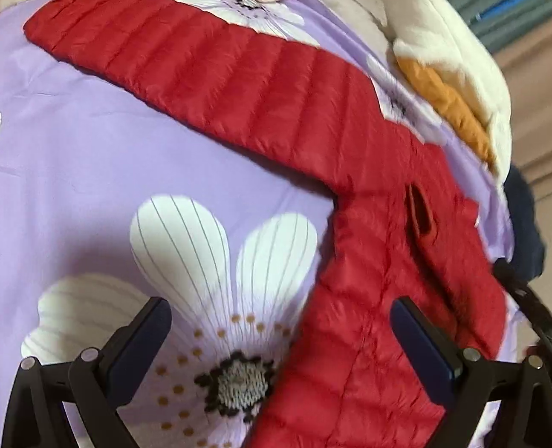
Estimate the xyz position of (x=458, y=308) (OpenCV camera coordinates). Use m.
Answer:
(0.203, 0.094, 0.230)

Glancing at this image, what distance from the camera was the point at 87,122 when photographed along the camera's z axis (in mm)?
132

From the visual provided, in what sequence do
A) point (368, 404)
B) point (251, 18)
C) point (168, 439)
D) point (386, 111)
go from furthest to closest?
point (386, 111), point (251, 18), point (368, 404), point (168, 439)

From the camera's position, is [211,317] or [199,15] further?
[199,15]

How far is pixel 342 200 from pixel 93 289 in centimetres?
18.9

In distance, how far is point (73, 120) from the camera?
0.413ft

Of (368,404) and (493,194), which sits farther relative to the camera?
(493,194)

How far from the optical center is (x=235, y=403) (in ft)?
0.406

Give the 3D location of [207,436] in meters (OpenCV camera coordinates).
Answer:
(-0.039, 0.119, 0.107)

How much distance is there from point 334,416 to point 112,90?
0.899ft

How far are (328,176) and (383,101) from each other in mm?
298

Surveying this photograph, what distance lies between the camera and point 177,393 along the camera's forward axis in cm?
11.1

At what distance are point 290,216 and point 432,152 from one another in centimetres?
29.4

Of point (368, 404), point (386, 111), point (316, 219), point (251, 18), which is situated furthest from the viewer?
point (386, 111)

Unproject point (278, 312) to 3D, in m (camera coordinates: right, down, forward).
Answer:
(0.002, 0.056, 0.160)

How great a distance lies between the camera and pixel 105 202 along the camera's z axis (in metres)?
0.128

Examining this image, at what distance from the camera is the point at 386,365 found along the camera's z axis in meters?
0.167

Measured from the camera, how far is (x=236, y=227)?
0.550 ft

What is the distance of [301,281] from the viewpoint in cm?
17.8

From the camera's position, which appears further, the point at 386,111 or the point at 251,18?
the point at 386,111

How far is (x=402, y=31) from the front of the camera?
35.6cm

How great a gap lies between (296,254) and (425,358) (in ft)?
0.397

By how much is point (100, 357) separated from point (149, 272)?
0.070m
